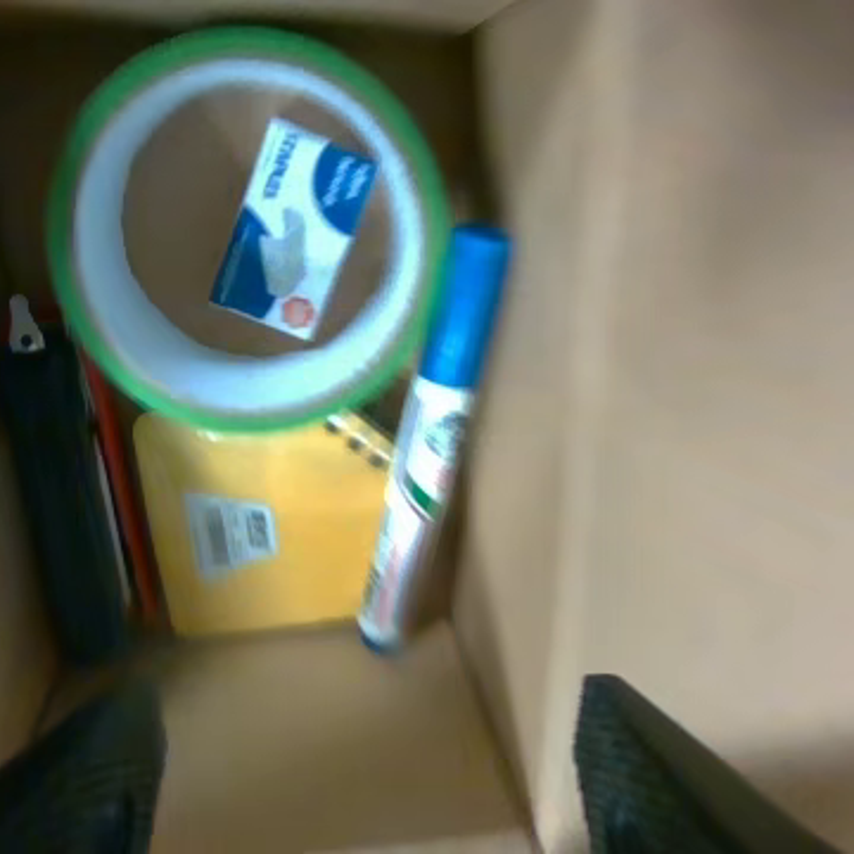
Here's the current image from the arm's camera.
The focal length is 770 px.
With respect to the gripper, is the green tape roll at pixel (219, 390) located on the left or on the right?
Left

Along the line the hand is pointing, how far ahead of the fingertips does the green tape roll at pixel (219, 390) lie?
About 11 centimeters

